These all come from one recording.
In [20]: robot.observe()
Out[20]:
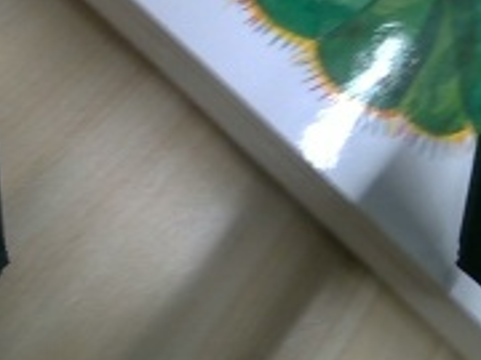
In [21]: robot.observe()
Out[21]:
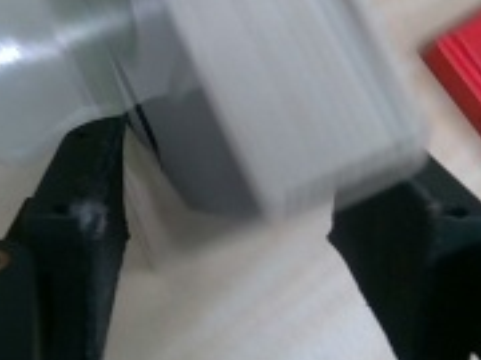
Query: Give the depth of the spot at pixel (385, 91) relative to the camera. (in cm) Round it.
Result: 11 cm.
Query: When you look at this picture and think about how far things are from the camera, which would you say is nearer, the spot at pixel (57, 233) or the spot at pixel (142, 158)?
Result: The spot at pixel (57, 233).
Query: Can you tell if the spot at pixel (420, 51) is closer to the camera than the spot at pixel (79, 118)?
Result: No.
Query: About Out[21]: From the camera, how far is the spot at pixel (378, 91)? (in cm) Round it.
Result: 11 cm.
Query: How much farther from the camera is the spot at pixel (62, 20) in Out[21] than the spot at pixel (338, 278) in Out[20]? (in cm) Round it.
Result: 5 cm.
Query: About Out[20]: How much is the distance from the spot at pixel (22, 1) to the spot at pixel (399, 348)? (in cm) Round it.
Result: 11 cm.
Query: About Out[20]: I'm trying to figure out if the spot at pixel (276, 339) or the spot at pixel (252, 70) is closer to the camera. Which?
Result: The spot at pixel (252, 70).
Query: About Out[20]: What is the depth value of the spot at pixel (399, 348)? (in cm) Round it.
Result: 13 cm.
